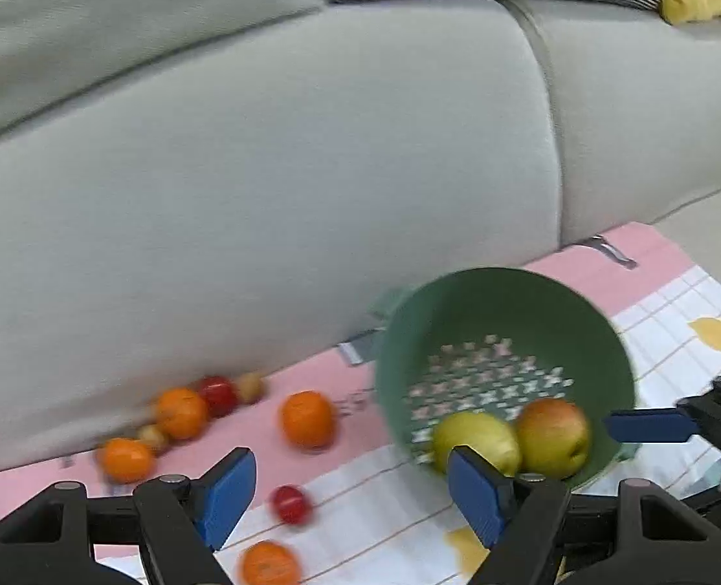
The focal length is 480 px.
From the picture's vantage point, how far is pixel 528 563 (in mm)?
65

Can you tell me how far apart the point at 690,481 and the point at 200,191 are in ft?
1.527

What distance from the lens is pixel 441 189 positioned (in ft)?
1.519

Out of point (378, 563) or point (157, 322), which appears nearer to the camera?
point (378, 563)

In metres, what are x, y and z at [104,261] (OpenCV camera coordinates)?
(-0.208, -0.030, 0.358)

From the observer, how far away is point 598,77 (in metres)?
0.515

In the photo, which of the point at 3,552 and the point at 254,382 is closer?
the point at 3,552

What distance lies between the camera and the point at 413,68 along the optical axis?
1.403 ft

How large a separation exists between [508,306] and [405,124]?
191 mm

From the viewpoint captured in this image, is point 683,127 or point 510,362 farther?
point 683,127

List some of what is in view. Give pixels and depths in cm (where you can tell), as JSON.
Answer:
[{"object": "red-yellow apple", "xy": [553, 437], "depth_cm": 29.4}, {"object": "yellow pear", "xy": [471, 437]}, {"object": "green colander", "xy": [504, 311], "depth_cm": 40.9}, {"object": "small red fruit", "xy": [290, 504], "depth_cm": 31.7}]

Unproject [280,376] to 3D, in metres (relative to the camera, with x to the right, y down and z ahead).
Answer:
(-0.073, 0.076, 0.434)

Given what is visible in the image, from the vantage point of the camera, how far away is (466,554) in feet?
0.963

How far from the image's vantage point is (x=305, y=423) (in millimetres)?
363

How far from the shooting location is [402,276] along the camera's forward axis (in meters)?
0.472

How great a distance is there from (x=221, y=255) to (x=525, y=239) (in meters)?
0.332

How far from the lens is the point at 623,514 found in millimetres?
74

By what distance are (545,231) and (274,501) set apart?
0.421 m
